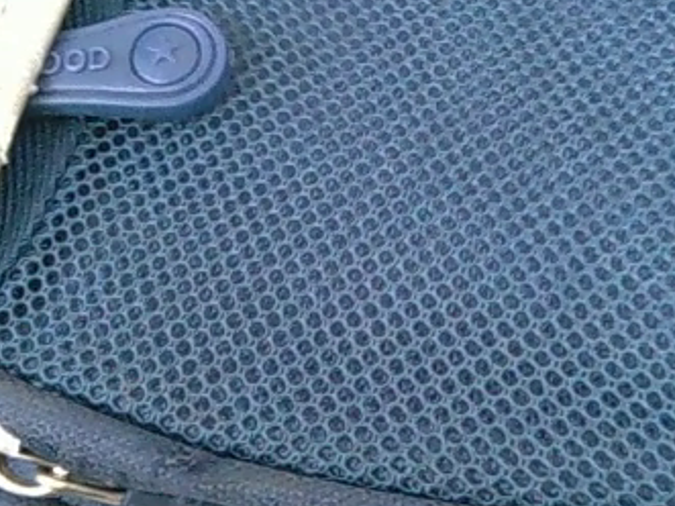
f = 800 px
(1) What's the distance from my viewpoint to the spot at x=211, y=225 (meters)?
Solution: About 0.092 m
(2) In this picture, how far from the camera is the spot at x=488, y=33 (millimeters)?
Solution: About 97 mm
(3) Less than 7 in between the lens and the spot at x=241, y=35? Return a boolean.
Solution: True
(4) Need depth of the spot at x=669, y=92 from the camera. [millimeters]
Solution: About 93 mm
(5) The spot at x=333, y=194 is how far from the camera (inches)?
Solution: About 3.6 in
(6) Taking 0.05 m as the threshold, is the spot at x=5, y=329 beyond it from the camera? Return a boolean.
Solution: True
